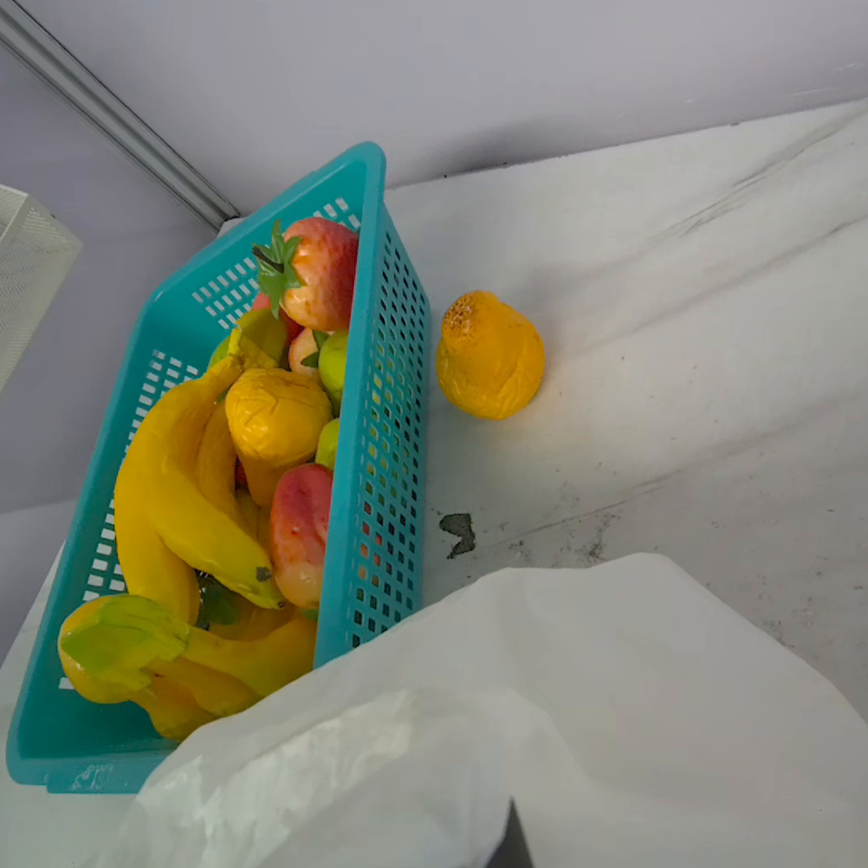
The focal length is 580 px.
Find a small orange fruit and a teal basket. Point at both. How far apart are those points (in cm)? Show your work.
Small orange fruit: at (492, 353), depth ≈ 31.4 cm
Teal basket: at (82, 733), depth ≈ 36.2 cm
Difference across the image ≈ 32.8 cm
Depth difference = 36.2 − 31.4 = 4.8 cm
Total distance = √(difference across the image² + depth difference²) = √(32.8² + 4.8²) = 33.1 cm
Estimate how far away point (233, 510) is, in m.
0.39
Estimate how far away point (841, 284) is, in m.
0.28
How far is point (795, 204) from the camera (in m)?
0.31
